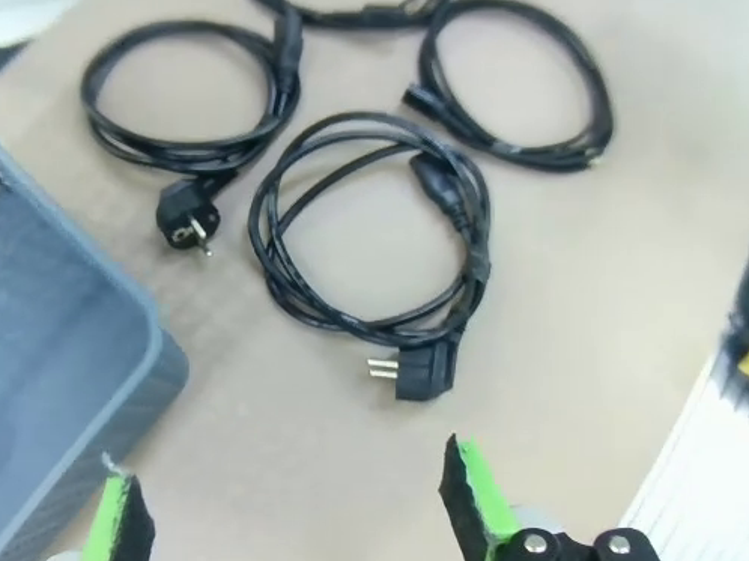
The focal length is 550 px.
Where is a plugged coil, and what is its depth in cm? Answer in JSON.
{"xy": [370, 238], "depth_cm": 35.6}
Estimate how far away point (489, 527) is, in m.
0.10
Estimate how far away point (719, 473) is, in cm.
47.6
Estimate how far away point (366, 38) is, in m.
0.38
